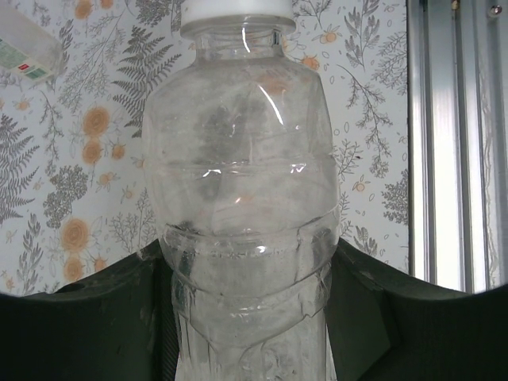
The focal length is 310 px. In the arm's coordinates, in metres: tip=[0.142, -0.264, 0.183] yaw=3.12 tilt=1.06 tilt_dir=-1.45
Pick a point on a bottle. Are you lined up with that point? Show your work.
Bottle: at (239, 199)
Going straight down, the gripper lands at: (253, 230)
Offset right in the image ≈ 0.017 m (measured in the arm's xy plane; from this camera angle, the point appears left of the landing spot)
Offset up in the image ≈ 0.004 m
Image right, in the arm's axes = (cos(yaw), sin(yaw)) = (cos(3.12), sin(3.12)) = (-1.000, 0.022)
Image up, in the arm's axes = (-sin(yaw), cos(yaw)) = (-0.022, -1.000)
Move = offset right · image right + offset up · image up = 0.017 · (-1.000, 0.022) + 0.004 · (-0.022, -1.000) = (-0.017, -0.004) m
Goal = tip + move = (0.142, -0.264) + (-0.017, -0.004) = (0.125, -0.268) m
Distance to move = √((-0.017)² + (-0.004)²) = 0.017 m
Lined up (within 0.02 m)? 0.017 < 0.02, so yes
